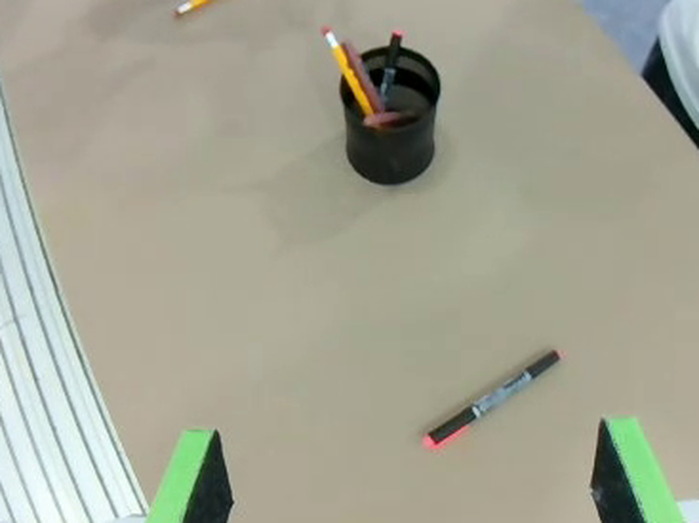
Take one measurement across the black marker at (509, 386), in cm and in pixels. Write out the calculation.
Actual size ~ 13.0 cm
Edge pixels: (427, 443), (557, 353)
Size in the image = sqrt((557 - 427)**2 + (443 - 353)**2) = 158 px
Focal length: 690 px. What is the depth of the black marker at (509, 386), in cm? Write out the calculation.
Depth = focal length * actual size / size in the image = 690 * 13.0 / 158 = 56.8 cm
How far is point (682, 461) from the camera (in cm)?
53.3
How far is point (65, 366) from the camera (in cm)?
69.8
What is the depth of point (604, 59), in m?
0.679
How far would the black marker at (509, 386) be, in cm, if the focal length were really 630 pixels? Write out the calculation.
Depth = focal length * actual size / size in the image = 630 * 13.0 / 158 = 51.8 cm
